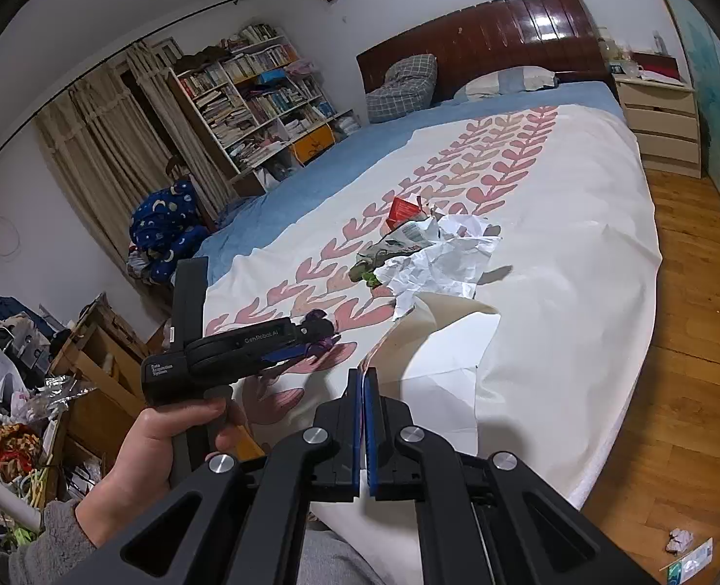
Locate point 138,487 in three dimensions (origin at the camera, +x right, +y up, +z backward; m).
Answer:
(-0.153, -0.132, -0.131)

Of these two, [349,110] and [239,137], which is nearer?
[239,137]

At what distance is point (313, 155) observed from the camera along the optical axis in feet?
7.426

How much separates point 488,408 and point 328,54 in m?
2.992

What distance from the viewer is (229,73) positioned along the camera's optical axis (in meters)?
1.877

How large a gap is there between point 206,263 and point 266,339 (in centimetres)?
8.8

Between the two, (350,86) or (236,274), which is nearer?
(236,274)

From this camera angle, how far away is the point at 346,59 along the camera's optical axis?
6.754 ft

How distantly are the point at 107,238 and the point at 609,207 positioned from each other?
9.286ft

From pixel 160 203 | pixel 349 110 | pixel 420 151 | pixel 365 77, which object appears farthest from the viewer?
pixel 349 110

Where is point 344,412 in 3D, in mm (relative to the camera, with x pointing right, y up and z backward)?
(-5, -41, -97)

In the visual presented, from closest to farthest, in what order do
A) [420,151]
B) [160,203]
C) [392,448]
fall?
1. [392,448]
2. [420,151]
3. [160,203]

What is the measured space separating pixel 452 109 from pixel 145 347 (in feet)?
9.617

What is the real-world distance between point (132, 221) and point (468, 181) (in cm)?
199.5

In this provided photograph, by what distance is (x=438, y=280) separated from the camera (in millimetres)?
291

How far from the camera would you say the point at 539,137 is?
58.3 centimetres

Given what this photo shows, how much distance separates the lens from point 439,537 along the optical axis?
0.044m

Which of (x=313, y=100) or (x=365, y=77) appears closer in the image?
(x=365, y=77)

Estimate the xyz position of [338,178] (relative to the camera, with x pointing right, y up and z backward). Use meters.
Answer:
(-0.082, 0.430, -1.082)

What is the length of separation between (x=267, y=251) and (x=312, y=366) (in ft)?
1.828

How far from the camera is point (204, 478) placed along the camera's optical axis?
2.32 inches

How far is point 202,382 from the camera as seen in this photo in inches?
7.32

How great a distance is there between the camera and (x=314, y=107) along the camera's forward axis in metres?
2.456
